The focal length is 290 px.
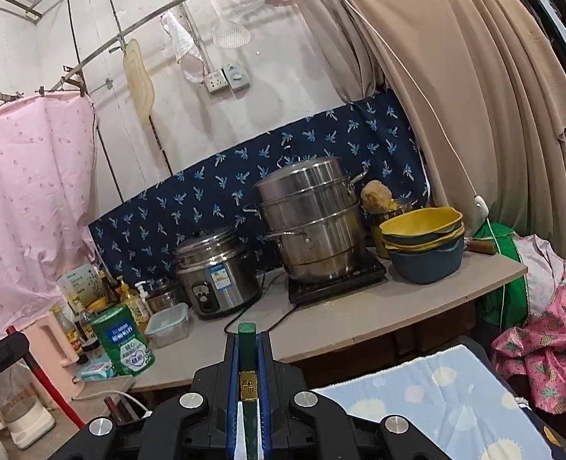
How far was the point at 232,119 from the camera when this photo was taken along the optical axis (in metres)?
1.186

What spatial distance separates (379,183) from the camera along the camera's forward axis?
2.943 ft

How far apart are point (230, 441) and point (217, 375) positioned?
2.9cm

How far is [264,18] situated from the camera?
3.639ft

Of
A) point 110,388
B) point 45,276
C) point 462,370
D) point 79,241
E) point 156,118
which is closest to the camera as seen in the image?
point 462,370

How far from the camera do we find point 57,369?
531mm

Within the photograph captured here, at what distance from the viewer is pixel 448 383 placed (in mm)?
370

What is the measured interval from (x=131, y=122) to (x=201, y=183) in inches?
20.07

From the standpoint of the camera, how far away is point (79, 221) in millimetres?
1075

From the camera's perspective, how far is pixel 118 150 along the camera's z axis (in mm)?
1199

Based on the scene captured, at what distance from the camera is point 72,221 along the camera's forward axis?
1.014m

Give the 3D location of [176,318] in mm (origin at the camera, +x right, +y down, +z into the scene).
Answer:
(-328, 270, 839)

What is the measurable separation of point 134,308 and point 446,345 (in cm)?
107.1

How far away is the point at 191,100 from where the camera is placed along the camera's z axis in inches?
46.07

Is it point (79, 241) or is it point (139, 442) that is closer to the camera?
point (139, 442)

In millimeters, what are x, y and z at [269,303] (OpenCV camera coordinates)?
(-41, 231, 897)

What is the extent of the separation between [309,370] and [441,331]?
0.383m

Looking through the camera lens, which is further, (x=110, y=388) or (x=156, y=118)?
(x=156, y=118)

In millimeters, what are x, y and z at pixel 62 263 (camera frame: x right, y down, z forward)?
(-913, 109, 962)

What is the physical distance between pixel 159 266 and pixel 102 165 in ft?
1.938

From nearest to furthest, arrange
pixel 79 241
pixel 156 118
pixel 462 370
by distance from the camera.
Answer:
pixel 462 370
pixel 79 241
pixel 156 118

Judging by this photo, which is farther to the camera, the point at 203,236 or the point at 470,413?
the point at 203,236

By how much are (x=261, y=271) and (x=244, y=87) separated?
799 mm
